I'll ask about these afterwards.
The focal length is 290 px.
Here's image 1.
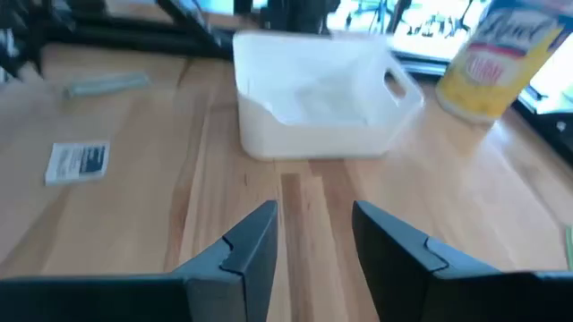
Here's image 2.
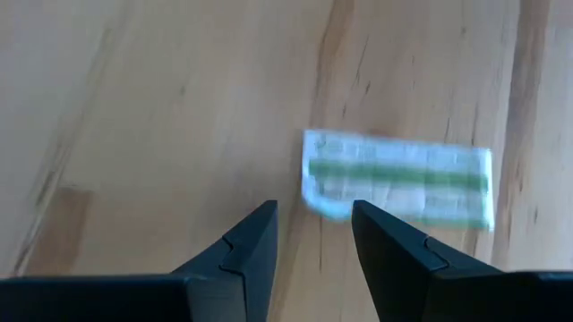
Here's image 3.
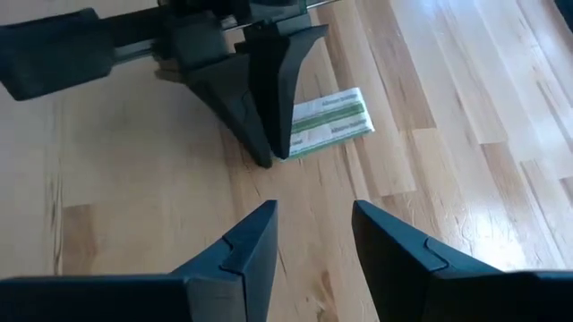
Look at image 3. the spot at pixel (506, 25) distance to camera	352 mm
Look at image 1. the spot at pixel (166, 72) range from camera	404 mm
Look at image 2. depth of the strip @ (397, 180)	126 mm
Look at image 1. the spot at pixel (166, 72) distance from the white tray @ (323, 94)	223 mm
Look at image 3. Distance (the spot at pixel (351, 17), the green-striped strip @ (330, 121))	113 mm
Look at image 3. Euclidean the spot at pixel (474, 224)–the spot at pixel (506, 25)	275 mm
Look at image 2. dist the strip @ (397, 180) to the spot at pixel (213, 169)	77 mm
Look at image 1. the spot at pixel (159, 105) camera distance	353 mm
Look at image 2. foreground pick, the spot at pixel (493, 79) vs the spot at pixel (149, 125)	the spot at pixel (149, 125)
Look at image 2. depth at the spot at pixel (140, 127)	109 mm
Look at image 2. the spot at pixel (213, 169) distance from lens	112 mm
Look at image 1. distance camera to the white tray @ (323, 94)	416 mm
